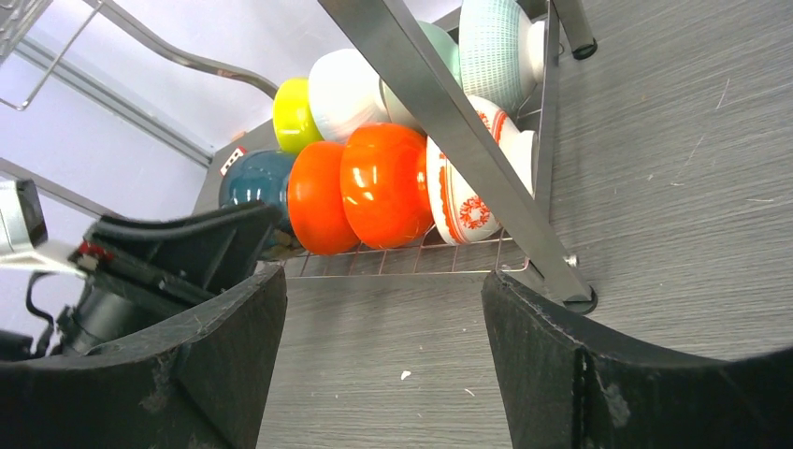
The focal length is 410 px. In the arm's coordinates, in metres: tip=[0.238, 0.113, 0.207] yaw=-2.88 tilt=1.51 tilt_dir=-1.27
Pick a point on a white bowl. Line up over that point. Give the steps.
White bowl: at (467, 224)
Going straight down, the gripper lands at: (559, 388)
Gap right in the picture ≈ -0.008 m
Gap up in the picture ≈ 0.086 m
Picture right, in the arm's axes = (cos(yaw), sin(yaw)) = (cos(-2.88), sin(-2.88)) = (-0.966, -0.259)
Picture up, in the arm's axes = (-sin(yaw), cos(yaw)) = (0.259, -0.966)
Move = gap right · picture right + gap up · picture up = -0.008 · (-0.966, -0.259) + 0.086 · (0.259, -0.966) = (0.030, -0.081) m
New position = tip + move = (0.238, 0.113) + (0.030, -0.081) = (0.268, 0.032) m
Distance to move = √(0.030² + (-0.081)²) = 0.086 m
Lined up before moving (within 0.02 m)? 0.086 ≥ 0.02, so no
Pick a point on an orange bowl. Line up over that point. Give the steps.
Orange bowl: at (383, 159)
Going straight down, the gripper lands at: (559, 388)
Gap right in the picture ≈ -0.054 m
Gap up in the picture ≈ 0.148 m
Picture right, in the arm's axes = (cos(yaw), sin(yaw)) = (cos(-2.88), sin(-2.88)) = (-0.966, -0.259)
Picture up, in the arm's axes = (-sin(yaw), cos(yaw)) = (0.259, -0.966)
Move = gap right · picture right + gap up · picture up = -0.054 · (-0.966, -0.259) + 0.148 · (0.259, -0.966) = (0.090, -0.129) m
New position = tip + move = (0.238, 0.113) + (0.090, -0.129) = (0.328, -0.016) m
Distance to move = √(0.090² + (-0.129)²) = 0.157 m
Lined up before moving (within 0.02 m)? 0.157 ≥ 0.02, so no
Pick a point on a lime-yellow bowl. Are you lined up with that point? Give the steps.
Lime-yellow bowl: at (293, 121)
Going straight down, the gripper lands at: (559, 388)
Gap right in the picture ≈ -0.177 m
Gap up in the picture ≈ 0.280 m
Picture right, in the arm's axes = (cos(yaw), sin(yaw)) = (cos(-2.88), sin(-2.88)) = (-0.966, -0.259)
Picture up, in the arm's axes = (-sin(yaw), cos(yaw)) = (0.259, -0.966)
Move = gap right · picture right + gap up · picture up = -0.177 · (-0.966, -0.259) + 0.280 · (0.259, -0.966) = (0.244, -0.225) m
New position = tip + move = (0.238, 0.113) + (0.244, -0.225) = (0.482, -0.112) m
Distance to move = √(0.244² + (-0.225)²) = 0.332 m
Lined up (within 0.02 m)? 0.332 ≥ 0.02, so no
